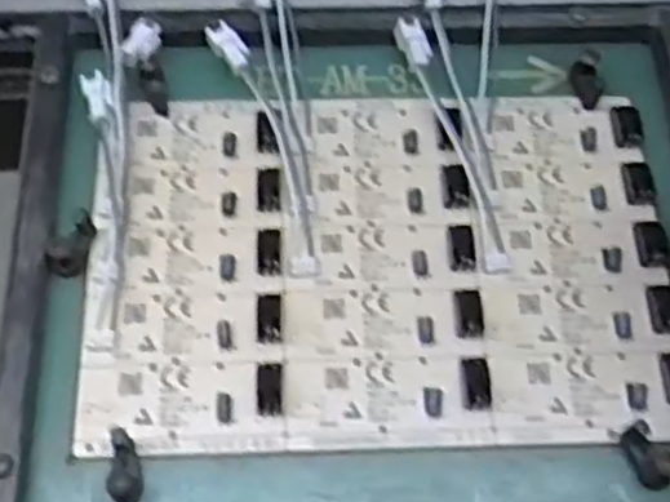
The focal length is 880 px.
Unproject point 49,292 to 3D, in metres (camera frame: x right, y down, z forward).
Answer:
(-0.093, 0.014, 0.288)

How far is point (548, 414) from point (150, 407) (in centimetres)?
12.5

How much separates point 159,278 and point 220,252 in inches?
0.86

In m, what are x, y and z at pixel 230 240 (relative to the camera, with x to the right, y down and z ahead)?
(-0.036, -0.003, 0.300)

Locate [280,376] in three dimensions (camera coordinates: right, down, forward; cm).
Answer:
(-1.7, 4.0, 28.0)

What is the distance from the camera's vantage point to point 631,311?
29.1cm

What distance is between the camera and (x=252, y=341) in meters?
0.28

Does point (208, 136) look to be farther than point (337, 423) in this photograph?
Yes

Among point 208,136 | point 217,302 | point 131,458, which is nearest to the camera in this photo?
point 131,458

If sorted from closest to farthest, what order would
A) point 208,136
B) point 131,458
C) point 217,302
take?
1. point 131,458
2. point 217,302
3. point 208,136

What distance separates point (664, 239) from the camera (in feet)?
0.98

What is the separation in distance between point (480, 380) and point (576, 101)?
0.12 metres

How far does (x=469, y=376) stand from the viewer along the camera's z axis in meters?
0.28

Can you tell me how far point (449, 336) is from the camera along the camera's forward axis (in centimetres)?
28.6

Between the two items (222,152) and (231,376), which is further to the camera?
(222,152)

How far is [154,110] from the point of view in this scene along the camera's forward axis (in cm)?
32.2

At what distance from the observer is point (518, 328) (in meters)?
0.29

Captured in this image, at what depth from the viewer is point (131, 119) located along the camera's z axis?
32.0cm

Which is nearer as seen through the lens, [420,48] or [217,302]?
[217,302]

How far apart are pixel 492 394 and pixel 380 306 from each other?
0.05 m

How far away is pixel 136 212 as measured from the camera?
0.996 ft

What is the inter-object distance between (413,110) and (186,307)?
0.11 meters

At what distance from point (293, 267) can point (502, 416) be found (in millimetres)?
83
